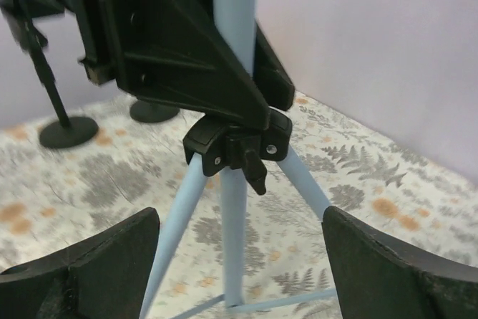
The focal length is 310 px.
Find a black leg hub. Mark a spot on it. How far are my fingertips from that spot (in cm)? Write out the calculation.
Where the fingertips would meet: pixel (240, 213), depth ≈ 14.9 cm
Black leg hub: pixel (231, 146), depth ≈ 16.2 cm
Ahead = object depth - fingertip depth = 16.2 - 14.9 = 1.3 cm
Right of the fingertips ≈ -0.5 cm
Down from the fingertips ≈ -3.3 cm
Total distance = √(ahead² + right² + down²) = √(1.3² + (-0.5)² + (-3.3)²) = 3.6 cm
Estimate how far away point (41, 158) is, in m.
0.561
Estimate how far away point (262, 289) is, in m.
0.380
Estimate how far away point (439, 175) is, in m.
0.551
